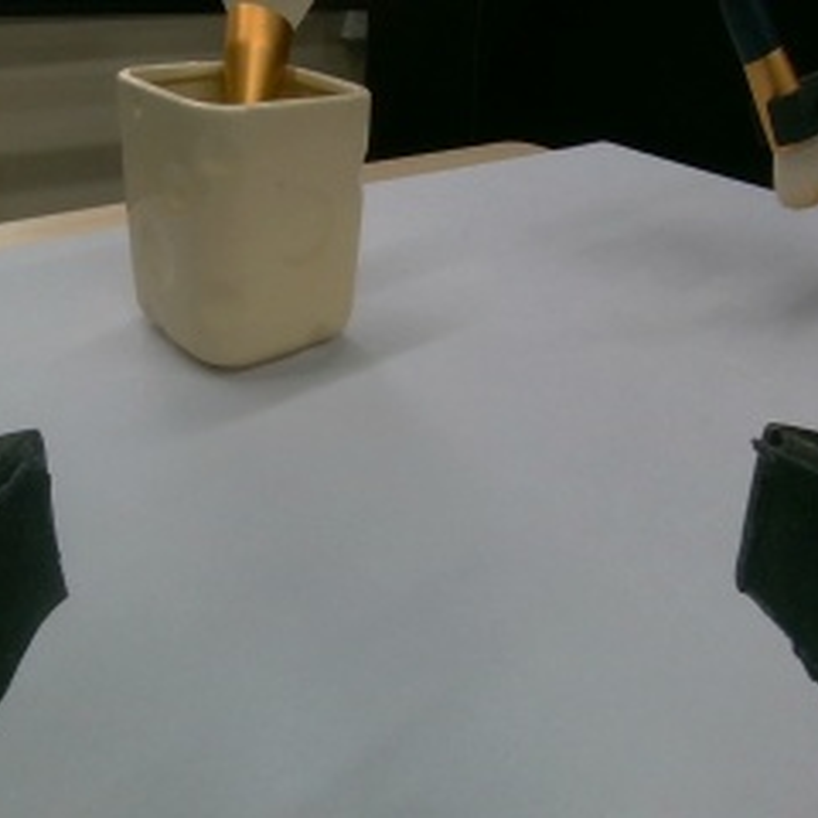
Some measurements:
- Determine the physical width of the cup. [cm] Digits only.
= 10
